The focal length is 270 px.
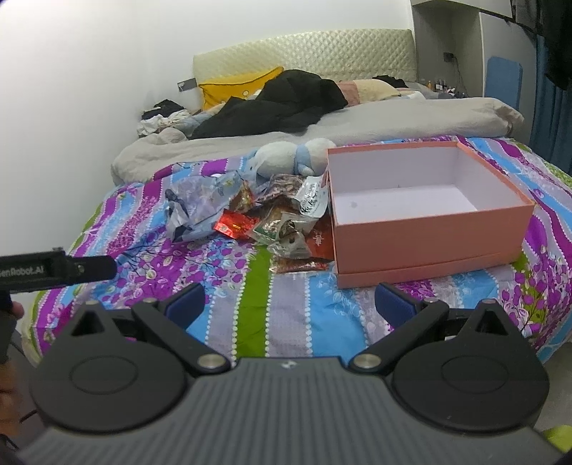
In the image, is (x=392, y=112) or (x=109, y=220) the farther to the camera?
(x=392, y=112)

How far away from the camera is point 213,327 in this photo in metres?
0.373

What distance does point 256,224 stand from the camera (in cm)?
52.7

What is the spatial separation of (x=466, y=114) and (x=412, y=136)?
34.3 centimetres

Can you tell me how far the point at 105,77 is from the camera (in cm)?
130.5

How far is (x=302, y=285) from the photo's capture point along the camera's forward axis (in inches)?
16.76

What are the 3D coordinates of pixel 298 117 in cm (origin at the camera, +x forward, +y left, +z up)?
(98.8, -3.4, 40.8)

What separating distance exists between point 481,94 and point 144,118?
8.890 feet

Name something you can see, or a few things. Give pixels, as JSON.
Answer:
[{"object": "box", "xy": [425, 215]}]

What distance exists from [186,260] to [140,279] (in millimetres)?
110

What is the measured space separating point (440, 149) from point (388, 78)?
1.330 meters

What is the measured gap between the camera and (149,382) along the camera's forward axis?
0.144 feet

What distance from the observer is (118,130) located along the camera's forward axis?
60.14 inches

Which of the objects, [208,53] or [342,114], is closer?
[342,114]

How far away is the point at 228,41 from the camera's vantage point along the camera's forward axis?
178.2 centimetres

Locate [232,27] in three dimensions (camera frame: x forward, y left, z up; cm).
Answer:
(171.5, 46.8, 159.1)

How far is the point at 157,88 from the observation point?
1975mm
